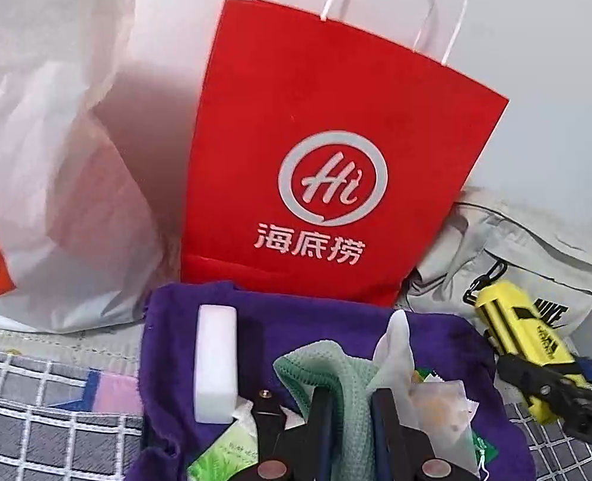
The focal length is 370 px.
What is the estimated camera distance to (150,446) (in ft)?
0.661

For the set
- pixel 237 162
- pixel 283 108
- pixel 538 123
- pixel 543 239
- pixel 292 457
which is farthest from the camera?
pixel 538 123

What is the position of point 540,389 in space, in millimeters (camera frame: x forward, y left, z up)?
(161, -139, -81)

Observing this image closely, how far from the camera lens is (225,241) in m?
0.320

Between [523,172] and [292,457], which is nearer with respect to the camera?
[292,457]

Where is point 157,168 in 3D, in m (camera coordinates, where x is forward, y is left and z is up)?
(0.374, 0.151, 0.082)

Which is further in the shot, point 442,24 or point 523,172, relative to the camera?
point 523,172

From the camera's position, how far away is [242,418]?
0.773ft

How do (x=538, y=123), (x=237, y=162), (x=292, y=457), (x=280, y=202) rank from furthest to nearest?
1. (x=538, y=123)
2. (x=280, y=202)
3. (x=237, y=162)
4. (x=292, y=457)

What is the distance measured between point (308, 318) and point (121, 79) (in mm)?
309

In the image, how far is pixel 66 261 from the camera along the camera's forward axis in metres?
0.215

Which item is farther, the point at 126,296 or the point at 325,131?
the point at 126,296

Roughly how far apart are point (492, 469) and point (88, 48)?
449 mm

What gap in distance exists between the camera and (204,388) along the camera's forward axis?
0.743 ft

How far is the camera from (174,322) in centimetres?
29.5

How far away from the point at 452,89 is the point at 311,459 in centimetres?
26.3

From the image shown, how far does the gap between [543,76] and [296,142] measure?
33.6 centimetres

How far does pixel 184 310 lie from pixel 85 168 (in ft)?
0.503

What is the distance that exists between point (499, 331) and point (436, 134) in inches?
6.15

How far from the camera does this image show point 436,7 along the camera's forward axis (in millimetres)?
301

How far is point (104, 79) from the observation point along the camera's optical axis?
18.6cm

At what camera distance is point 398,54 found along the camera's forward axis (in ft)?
0.745

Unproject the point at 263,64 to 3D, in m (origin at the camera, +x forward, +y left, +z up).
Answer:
(0.229, 0.025, 0.120)
